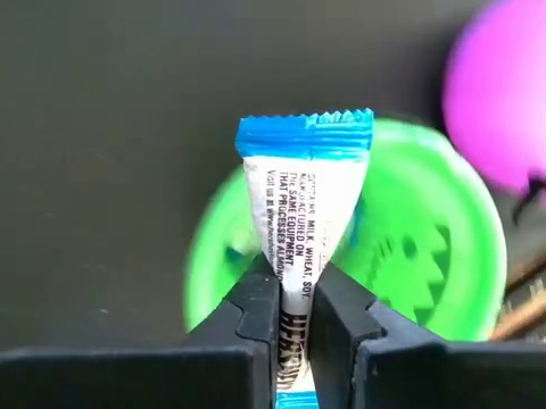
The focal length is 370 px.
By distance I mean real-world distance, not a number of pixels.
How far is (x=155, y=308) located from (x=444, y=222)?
0.233m

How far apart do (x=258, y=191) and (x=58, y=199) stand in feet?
0.819

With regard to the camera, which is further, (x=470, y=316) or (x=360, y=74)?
(x=360, y=74)

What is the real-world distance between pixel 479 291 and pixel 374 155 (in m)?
0.099

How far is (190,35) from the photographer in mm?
267

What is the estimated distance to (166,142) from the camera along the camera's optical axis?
11.06 inches

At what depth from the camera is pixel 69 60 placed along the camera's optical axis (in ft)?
0.836

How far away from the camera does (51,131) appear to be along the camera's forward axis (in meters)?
0.263

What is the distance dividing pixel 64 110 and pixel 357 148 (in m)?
0.255

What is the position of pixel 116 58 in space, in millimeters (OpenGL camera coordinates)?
(-113, 105, -260)

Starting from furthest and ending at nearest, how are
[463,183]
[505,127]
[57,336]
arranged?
[57,336], [505,127], [463,183]

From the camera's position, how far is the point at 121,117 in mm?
270

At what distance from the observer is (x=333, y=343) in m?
0.072

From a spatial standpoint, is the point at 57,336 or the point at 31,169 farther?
the point at 57,336

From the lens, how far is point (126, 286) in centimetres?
30.0

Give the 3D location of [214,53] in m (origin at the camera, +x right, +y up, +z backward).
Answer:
(-0.044, 0.113, -0.273)

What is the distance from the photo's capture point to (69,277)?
0.289 m
